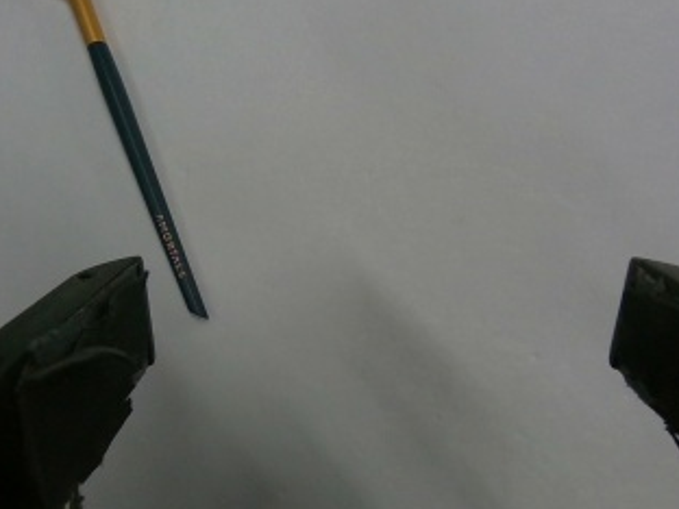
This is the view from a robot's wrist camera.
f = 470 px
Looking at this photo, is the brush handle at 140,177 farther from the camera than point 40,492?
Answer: Yes.
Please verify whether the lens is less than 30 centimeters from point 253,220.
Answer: Yes.
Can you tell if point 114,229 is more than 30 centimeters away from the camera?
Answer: No.
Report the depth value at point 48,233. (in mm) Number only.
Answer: 162
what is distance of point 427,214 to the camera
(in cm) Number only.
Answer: 17.2
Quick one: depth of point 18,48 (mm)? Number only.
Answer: 176
